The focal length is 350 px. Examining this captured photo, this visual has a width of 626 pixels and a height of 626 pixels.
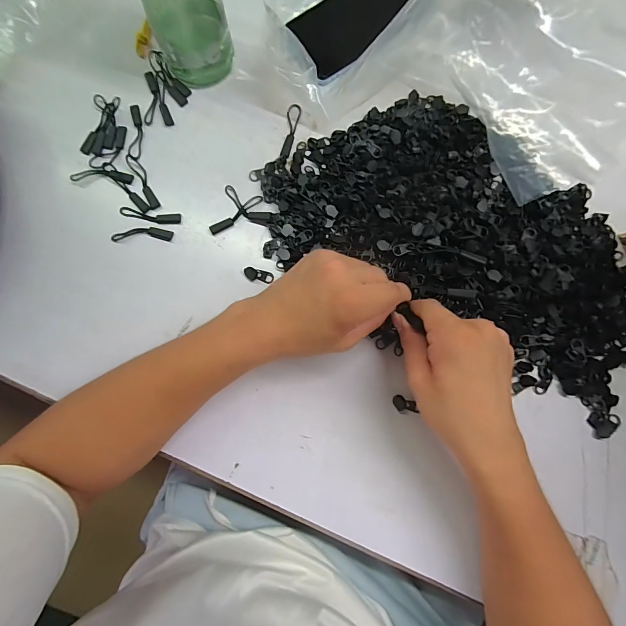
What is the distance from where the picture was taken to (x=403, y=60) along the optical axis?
0.345m

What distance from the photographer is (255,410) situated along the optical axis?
32.3cm

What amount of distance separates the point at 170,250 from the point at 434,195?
258mm

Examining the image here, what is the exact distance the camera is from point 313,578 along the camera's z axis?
325mm

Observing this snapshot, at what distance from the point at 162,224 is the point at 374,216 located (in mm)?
209

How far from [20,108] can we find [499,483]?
54.5cm

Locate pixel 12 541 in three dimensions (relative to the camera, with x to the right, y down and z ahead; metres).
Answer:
(-0.172, 0.132, 0.201)

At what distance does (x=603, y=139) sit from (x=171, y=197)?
44.9cm

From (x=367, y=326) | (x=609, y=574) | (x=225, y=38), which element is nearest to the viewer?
(x=367, y=326)

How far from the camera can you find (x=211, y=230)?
0.344m

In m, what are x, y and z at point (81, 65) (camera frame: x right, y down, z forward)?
(-0.251, -0.267, 0.378)

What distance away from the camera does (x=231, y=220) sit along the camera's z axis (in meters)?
0.347

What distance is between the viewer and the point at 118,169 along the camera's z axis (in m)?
0.352

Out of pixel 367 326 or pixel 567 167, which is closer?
pixel 367 326

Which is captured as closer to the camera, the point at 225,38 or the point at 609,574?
the point at 609,574

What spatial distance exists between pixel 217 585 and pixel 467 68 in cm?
51.1

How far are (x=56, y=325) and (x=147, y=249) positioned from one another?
0.112 m

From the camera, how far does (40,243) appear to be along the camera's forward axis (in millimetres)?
337

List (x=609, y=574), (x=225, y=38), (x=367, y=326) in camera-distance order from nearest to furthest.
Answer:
1. (x=367, y=326)
2. (x=609, y=574)
3. (x=225, y=38)

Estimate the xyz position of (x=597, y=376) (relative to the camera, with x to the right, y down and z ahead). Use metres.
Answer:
(0.258, 0.057, 0.317)

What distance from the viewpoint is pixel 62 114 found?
36.9 cm

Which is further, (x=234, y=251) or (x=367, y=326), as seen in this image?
(x=234, y=251)

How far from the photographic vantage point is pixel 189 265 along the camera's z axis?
1.123 ft
